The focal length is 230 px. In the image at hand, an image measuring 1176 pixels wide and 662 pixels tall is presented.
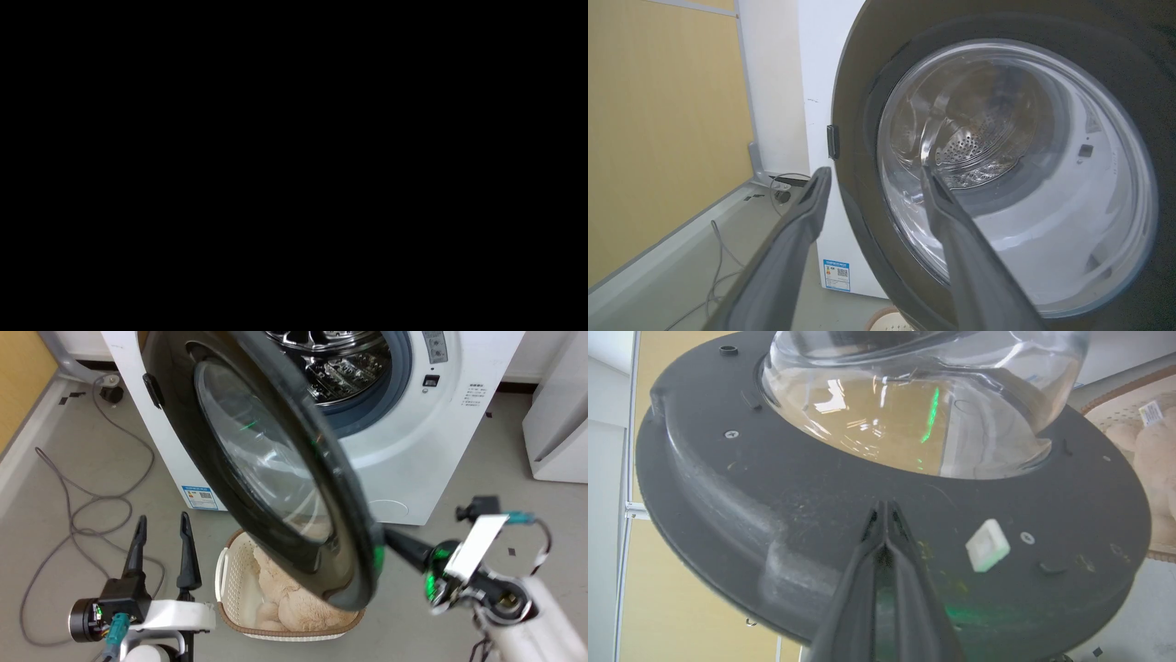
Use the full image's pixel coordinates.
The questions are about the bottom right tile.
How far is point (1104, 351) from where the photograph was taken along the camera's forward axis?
36.2 cm

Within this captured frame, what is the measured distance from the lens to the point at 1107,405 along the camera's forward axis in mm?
304

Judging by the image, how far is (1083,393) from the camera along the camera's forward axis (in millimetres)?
488

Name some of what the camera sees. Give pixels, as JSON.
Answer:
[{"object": "washing machine door", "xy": [882, 418]}]
